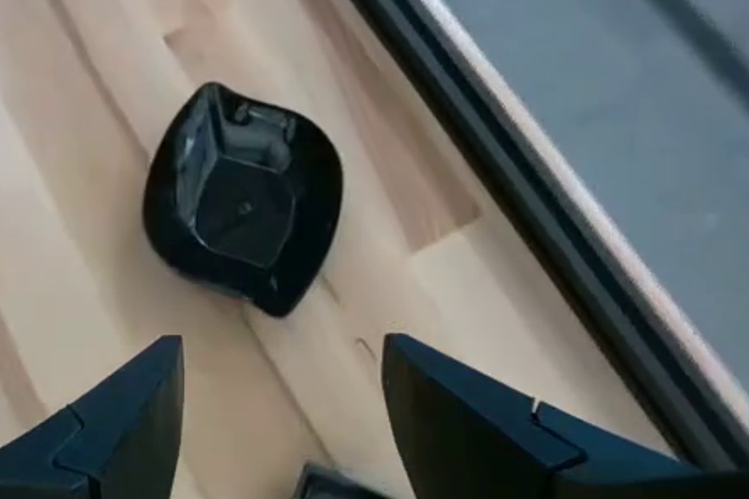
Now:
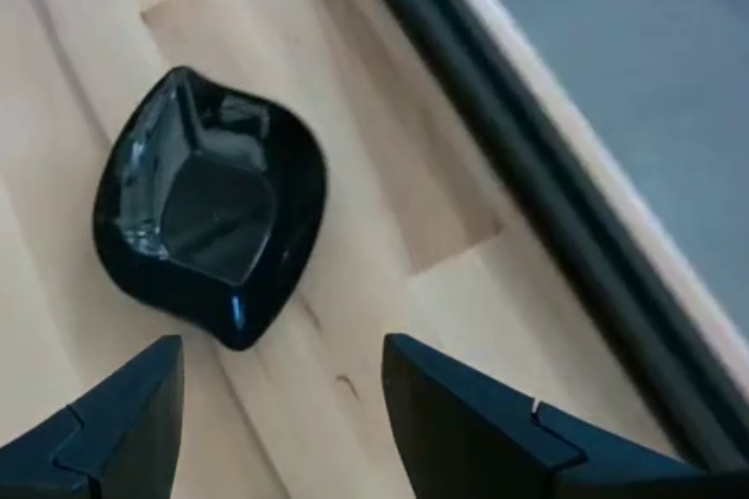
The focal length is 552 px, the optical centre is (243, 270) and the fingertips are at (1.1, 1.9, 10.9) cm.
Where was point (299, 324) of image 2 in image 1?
[321, 296]
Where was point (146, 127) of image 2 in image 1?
[185, 134]
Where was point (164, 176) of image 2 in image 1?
[199, 177]
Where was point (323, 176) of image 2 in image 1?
[341, 173]
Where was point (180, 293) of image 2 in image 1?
[224, 272]
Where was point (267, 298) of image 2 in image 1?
[296, 277]
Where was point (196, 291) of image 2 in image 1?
[235, 270]
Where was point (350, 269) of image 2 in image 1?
[360, 251]
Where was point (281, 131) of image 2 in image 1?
[303, 136]
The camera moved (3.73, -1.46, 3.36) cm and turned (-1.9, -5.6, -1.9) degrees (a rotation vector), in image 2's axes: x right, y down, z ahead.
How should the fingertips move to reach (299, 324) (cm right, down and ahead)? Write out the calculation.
Same point in image 1: (321, 296)
Lens distortion: small
Corrected for the turn = (321, 296) rotated by (1.9, 5.6, 1.9) degrees = (376, 282)
Shift in x = 376 - 299 = 77 px
Pixels from centre = 376 - 243 = 133 px
Depth = (focal length * move right - pixels from centre * move ahead) / shift = (552 * 3.73 - 133 * 3.36) / 77 = (2058.96 - 446.88) / 77 = 1612.08 / 77 = 20.9 cm
Right of the camera = (x - centre x) * depth / focal length = (299 - 243) * 20.9 / 552 = 2.1 cm
Down from the camera = (y - centre y) * depth / focal length = (324 - 270) * 20.9 / 552 = 2.0 cm
From the fingertips = (right, down, depth) - fingertips = (2.1, 2.0, 20.9) - (1.1, 1.9, 10.9) = (1.0, 0.1, 10.0) cm
Between the fingers? no
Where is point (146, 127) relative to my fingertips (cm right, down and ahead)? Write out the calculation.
Same point in image 1: (185, 134)
Lens distortion: small
Corrected for the turn = (185, 134) rotated by (1.9, 5.6, 1.9) degrees = (244, 114)
Shift in x = 244 - 146 = 98 px
Pixels from centre = 244 - 243 = 1 px
Depth = (focal length * move right - pixels from centre * move ahead) / shift = (552 * 3.73 - 1 * 3.36) / 98 = (2058.96 - 3.36) / 98 = 2055.6 / 98 = 21.0 cm
Right of the camera = (x - centre x) * depth / focal length = (146 - 243) * 21.0 / 552 = -3.7 cm
Down from the camera = (y - centre y) * depth / focal length = (127 - 270) * 21.0 / 552 = -5.4 cm
From the fingertips = (right, down, depth) - fingertips = (-3.7, -5.4, 21.0) - (1.1, 1.9, 10.9) = (-4.8, -7.3, 10.1) cm
Between the fingers? no
